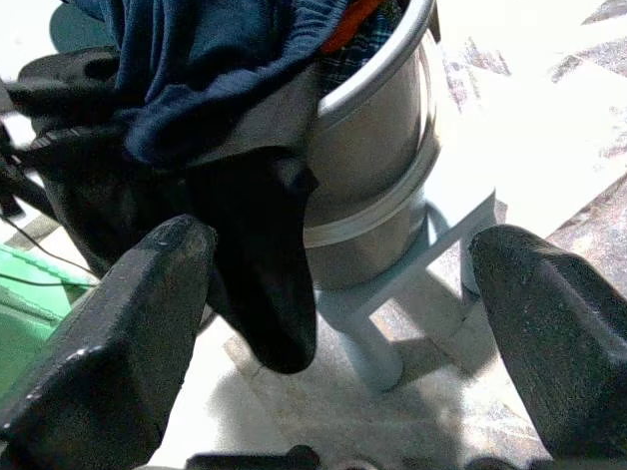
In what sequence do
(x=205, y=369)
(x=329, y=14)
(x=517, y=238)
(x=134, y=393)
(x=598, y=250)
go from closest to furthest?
(x=134, y=393)
(x=517, y=238)
(x=329, y=14)
(x=598, y=250)
(x=205, y=369)

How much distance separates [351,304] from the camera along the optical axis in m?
0.49

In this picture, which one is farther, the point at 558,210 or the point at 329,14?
the point at 558,210

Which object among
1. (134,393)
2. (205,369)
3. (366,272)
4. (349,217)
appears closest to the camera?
(134,393)

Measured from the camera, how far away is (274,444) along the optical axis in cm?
70.6

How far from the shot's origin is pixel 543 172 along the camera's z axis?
2.534 ft

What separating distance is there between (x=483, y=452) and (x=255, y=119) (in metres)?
0.59

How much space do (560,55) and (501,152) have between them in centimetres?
30.0

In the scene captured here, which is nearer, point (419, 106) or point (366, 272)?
point (419, 106)

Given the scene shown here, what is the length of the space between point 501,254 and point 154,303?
7.1 cm

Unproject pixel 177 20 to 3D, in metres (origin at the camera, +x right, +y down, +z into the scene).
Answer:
(-0.080, -0.126, 0.235)

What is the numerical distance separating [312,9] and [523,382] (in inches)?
10.36

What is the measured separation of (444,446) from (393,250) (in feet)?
1.12

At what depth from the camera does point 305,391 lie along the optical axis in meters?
0.73

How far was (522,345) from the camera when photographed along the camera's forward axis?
0.268 ft

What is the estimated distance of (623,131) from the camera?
760 millimetres

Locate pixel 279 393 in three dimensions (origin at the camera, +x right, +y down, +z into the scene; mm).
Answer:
(-63, 291, 747)

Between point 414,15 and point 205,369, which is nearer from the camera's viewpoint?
point 414,15

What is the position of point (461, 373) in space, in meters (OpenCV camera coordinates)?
(0.235, 0.220, 0.647)

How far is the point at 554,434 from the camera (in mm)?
71

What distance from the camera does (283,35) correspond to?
268 mm

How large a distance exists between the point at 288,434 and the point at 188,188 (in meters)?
0.61

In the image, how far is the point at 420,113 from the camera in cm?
36.6
